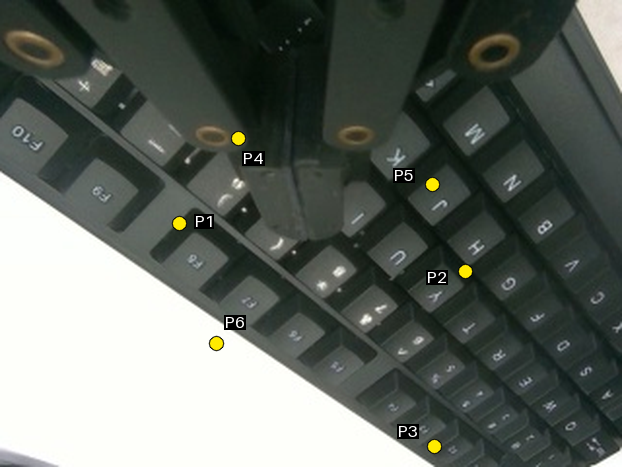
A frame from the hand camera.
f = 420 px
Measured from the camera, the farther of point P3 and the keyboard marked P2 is point P3.
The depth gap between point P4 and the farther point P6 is 91 millimetres.
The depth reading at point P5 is 110 millimetres.
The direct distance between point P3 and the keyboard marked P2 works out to 77 millimetres.
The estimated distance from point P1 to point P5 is 68 millimetres.
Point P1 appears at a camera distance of 115 millimetres.
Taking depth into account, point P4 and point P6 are 109 millimetres apart.
